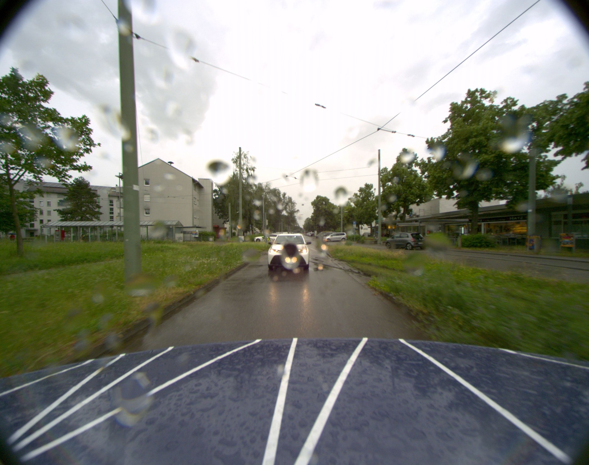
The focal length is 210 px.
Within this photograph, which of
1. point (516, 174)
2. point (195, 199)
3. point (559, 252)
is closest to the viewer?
point (559, 252)

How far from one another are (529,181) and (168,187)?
1782 inches

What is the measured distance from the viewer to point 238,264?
968cm

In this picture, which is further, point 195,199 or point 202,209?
point 202,209

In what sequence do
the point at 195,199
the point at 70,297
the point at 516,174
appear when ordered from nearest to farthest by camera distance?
the point at 70,297
the point at 516,174
the point at 195,199

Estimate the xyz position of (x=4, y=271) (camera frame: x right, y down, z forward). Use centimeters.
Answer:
(-1060, 134, 752)

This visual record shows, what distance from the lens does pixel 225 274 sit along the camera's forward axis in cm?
776

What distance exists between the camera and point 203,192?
4394 cm

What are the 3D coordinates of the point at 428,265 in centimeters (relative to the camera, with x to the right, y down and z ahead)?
(518, 122, 808)

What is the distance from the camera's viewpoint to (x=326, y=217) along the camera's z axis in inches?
2462

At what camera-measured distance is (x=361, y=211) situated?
39882 mm

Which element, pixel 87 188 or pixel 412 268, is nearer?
pixel 412 268

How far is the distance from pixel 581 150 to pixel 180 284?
54.3 ft

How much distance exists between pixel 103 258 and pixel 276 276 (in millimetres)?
10805

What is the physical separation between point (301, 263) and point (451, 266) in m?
6.05

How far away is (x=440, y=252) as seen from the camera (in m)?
16.0

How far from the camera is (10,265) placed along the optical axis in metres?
9.00

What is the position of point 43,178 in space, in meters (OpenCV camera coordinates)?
(-12.57, -2.81, 10.31)

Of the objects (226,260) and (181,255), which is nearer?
(226,260)

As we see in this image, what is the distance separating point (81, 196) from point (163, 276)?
73938 millimetres

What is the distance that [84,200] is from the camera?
178 ft

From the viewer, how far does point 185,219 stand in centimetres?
3783

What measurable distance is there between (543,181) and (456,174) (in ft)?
15.9
